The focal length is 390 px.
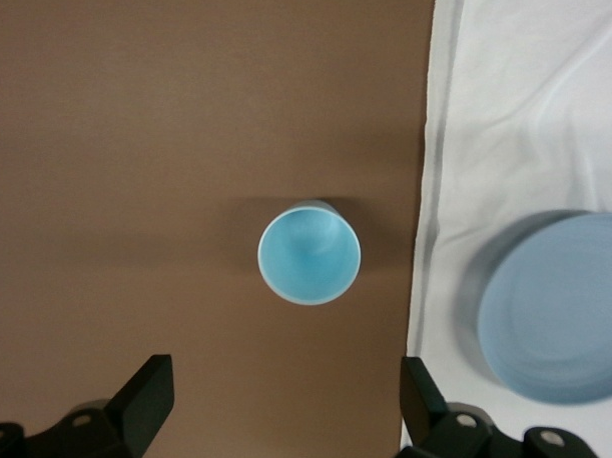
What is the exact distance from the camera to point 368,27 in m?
0.32

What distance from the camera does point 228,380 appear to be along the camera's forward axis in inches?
16.04

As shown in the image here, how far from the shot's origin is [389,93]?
1.093 feet

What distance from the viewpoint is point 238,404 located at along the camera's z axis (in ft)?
1.36

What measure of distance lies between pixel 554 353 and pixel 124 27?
0.50 m

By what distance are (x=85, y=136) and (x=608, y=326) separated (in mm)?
530

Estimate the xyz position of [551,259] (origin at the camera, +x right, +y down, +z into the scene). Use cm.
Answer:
(23.1, 2.9, 36.1)

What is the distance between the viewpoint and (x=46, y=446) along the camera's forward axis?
101 mm

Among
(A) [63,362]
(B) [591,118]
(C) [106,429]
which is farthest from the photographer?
(A) [63,362]

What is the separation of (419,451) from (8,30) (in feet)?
1.39

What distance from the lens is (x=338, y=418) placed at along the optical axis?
41.6cm

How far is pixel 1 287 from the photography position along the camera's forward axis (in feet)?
1.26

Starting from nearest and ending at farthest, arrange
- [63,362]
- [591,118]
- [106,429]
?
1. [106,429]
2. [591,118]
3. [63,362]

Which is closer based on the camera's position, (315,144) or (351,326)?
(315,144)

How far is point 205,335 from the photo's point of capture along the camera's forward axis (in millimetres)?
395

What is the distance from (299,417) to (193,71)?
36.1 centimetres

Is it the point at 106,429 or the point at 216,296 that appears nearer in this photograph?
the point at 106,429

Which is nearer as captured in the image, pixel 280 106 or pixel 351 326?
pixel 280 106

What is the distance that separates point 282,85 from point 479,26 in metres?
0.17

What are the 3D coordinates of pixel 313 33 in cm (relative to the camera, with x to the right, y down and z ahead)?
(0.6, -16.3, 32.2)

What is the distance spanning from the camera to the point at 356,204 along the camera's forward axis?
0.36 metres

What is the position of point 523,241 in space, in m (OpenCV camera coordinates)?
(0.203, 0.012, 0.359)

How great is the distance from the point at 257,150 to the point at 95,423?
0.27 m
